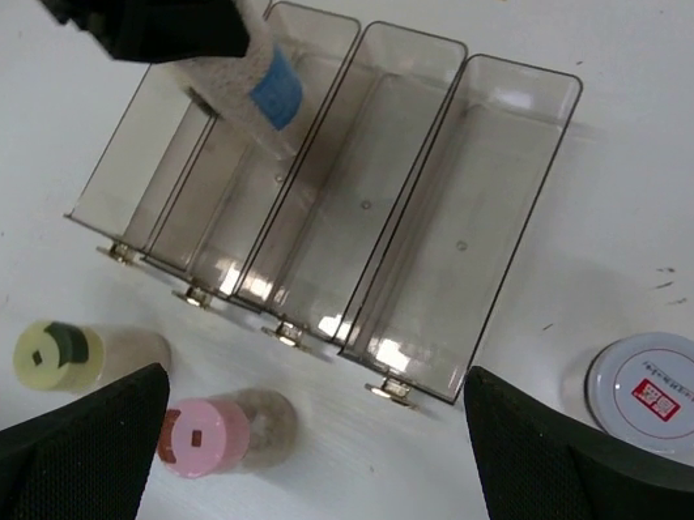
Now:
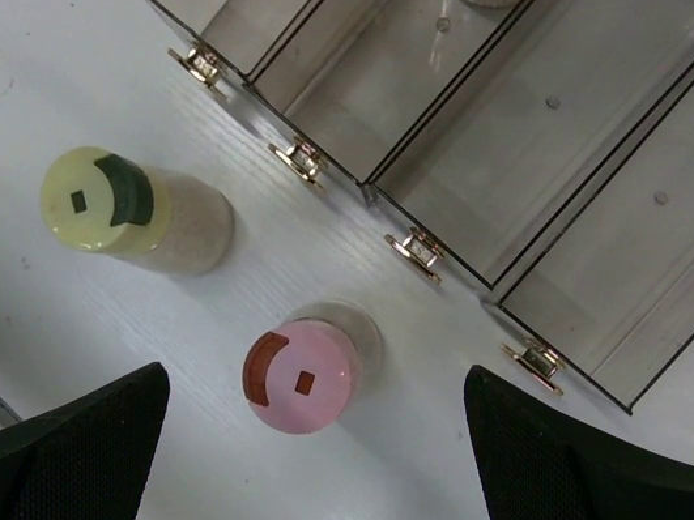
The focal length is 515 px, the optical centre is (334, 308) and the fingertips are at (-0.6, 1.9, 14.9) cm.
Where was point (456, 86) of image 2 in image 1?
[276, 212]
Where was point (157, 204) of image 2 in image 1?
[91, 346]
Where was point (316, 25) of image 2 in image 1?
[187, 201]
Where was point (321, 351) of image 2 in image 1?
[203, 413]
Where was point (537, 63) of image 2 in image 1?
[348, 182]
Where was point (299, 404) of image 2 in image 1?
[196, 454]
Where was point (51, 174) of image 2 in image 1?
[18, 346]
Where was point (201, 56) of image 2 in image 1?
[116, 246]
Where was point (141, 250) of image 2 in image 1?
[88, 381]
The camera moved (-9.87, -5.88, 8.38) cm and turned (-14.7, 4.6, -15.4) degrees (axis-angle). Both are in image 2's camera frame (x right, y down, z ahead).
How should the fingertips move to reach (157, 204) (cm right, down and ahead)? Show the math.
Match in image 1: (91, 346)
Lens distortion: small
Corrected for the turn = (91, 346) rotated by (14.7, -4.6, 15.4) degrees = (47, 135)
Shift in x = 47 − 157 = -110 px
Pixels from centre = 47 − 334 = -287 px
Depth = (focal length × move right − pixels from centre × move ahead) ÷ shift = (515 × (-9.87) − (-287) × 8.38) ÷ (-110) = (-5083.05 − (-2405.06)) ÷ (-110) = -2677.99 ÷ (-110) = 24.3 cm
Right of the camera = (x − centre x) × depth ÷ focal length = (157 − 334) × 24.3 ÷ 515 = -8.4 cm
Down from the camera = (y − centre y) × depth ÷ focal length = (204 − 308) × 24.3 ÷ 515 = -4.9 cm
Offset = (right, down, depth) − fingertips = (-8.4, -4.9, 24.3) − (-0.6, 1.9, 14.9) = (-7.8, -6.8, 9.4) cm
If I closed now, would that point be between the fingertips? no
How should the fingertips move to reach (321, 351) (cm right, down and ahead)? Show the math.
Match in image 1: (203, 413)
Lens distortion: small
Corrected for the turn = (203, 413) rotated by (14.7, -4.6, 15.4) degrees = (154, 237)
Shift in x = 154 − 321 = -167 px
Pixels from centre = 154 − 334 = -180 px
Depth = (focal length × move right − pixels from centre × move ahead) ÷ shift = (515 × (-9.87) − (-180) × 8.38) ÷ (-167) = (-5083.05 − (-1508.4)) ÷ (-167) = -3574.65 ÷ (-167) = 21.4 cm
Right of the camera = (x − centre x) × depth ÷ focal length = (321 − 334) × 21.4 ÷ 515 = -0.5 cm
Down from the camera = (y − centre y) × depth ÷ focal length = (351 − 308) × 21.4 ÷ 515 = 1.8 cm
Offset = (right, down, depth) − fingertips = (-0.5, 1.8, 21.4) − (-0.6, 1.9, 14.9) = (0.1, -0.1, 6.5) cm
If I closed now, would that point be between the fingertips? no
